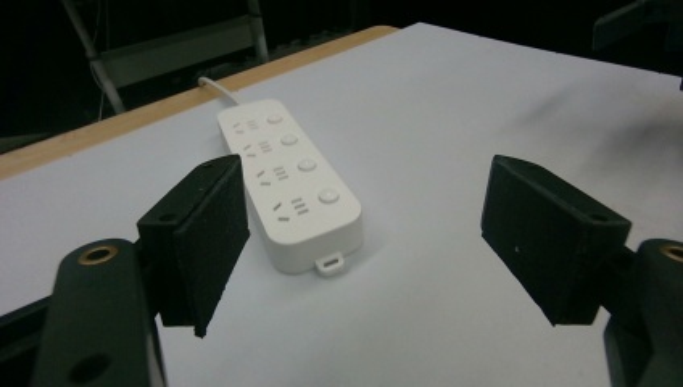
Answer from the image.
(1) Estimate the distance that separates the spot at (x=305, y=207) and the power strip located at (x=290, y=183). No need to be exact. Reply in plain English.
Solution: My estimate is 3 cm.
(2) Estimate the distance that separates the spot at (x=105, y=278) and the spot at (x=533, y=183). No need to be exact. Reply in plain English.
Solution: My estimate is 10 cm.
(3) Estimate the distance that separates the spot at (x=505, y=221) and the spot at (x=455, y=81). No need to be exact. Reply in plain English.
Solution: My estimate is 41 cm.
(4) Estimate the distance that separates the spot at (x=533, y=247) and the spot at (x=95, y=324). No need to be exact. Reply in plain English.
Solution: My estimate is 9 cm.
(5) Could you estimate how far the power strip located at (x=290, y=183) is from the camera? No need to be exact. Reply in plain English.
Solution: Depth: 27 cm.
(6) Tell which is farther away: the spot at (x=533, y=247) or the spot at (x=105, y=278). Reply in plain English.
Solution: I'd go with the spot at (x=533, y=247).
